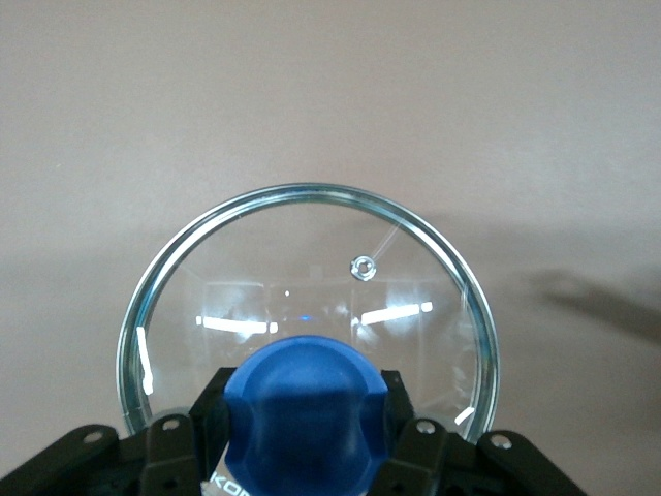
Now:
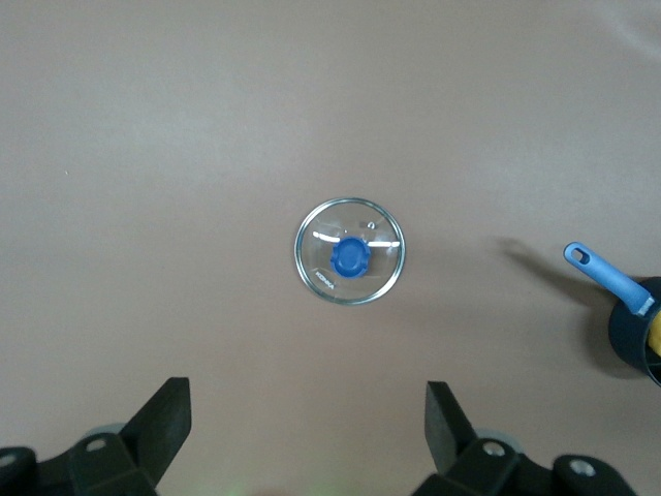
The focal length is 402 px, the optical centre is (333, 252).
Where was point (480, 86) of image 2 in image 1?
[446, 16]
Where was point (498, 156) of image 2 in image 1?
[503, 132]
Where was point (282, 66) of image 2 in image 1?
[98, 51]
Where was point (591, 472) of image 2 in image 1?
on the gripper
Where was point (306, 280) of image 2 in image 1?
hidden
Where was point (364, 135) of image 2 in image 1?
[259, 141]
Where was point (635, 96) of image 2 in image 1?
out of view
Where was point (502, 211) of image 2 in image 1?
[531, 227]
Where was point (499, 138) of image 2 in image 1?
[499, 101]
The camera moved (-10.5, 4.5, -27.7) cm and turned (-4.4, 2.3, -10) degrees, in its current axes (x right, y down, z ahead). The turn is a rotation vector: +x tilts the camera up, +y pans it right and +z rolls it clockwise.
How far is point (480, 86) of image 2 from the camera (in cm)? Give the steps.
Match in image 1: (446, 16)
Lens distortion: small
Without the rotation = (446, 16) rotated by (4.4, -2.3, 10) degrees = (477, -1)
Shift in y = -1 - 86 = -87 px
Pixels from centre = -1 - 252 = -253 px
Depth = (focal length * move down - pixels from centre * move ahead) / shift = (402 * 4.5 - (-253) * (-27.7)) / (-87) = (1809 - 7008.1) / (-87) = -5199.1 / (-87) = 59.8 cm
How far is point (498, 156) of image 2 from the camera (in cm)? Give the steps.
Match in image 1: (503, 132)
Lens distortion: small
Without the rotation = (503, 132) rotated by (4.4, -2.3, 10) degrees = (509, 131)
Shift in y = 131 - 156 = -25 px
Pixels from centre = 131 - 252 = -121 px
Depth = (focal length * move down - pixels from centre * move ahead) / shift = (402 * 4.5 - (-121) * (-27.7)) / (-25) = (1809 - 3351.7) / (-25) = -1542.7 / (-25) = 61.7 cm
